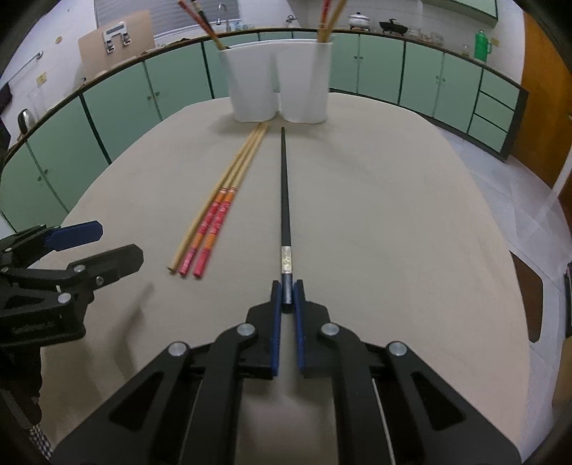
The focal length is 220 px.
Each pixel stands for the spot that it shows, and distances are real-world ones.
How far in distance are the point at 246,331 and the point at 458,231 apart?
185 mm

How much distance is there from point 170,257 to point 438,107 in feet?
7.30

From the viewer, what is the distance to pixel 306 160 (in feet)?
0.72

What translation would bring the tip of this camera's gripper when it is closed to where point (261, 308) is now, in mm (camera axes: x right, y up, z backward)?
(-13, 3, 34)

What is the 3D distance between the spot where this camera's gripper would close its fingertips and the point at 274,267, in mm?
23

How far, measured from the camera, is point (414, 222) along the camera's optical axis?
0.16m

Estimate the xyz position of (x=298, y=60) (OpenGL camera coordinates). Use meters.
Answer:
(0.014, 0.211, -0.206)

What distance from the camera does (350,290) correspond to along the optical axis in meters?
0.13

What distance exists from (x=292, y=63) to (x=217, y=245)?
0.23m

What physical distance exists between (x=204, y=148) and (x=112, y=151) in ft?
4.30

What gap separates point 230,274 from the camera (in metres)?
0.14

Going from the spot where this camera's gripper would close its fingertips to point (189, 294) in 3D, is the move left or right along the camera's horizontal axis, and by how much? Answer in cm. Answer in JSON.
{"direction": "left", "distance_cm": 6.6}

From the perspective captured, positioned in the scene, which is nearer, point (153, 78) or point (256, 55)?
point (256, 55)

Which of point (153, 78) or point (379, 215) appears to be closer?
point (379, 215)

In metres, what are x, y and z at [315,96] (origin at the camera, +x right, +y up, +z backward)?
(0.038, 0.183, -0.249)

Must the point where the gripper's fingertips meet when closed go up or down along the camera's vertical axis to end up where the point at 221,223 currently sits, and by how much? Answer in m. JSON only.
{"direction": "up", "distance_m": 0.046}

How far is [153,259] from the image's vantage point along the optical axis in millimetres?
153

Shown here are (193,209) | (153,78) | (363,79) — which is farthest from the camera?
(363,79)

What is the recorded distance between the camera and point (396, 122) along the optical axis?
0.939 ft

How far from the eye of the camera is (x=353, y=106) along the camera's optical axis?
1.075ft

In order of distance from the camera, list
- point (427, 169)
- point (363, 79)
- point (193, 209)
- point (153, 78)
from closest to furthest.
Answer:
1. point (193, 209)
2. point (427, 169)
3. point (153, 78)
4. point (363, 79)

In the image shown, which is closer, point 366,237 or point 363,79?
point 366,237

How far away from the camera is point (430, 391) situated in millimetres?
44

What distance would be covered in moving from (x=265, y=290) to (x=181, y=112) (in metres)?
0.46

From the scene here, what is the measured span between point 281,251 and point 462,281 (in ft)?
0.45

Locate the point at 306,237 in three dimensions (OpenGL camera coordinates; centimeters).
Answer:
(1.4, -0.2, -15.7)

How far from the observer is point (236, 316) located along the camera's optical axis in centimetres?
12.3
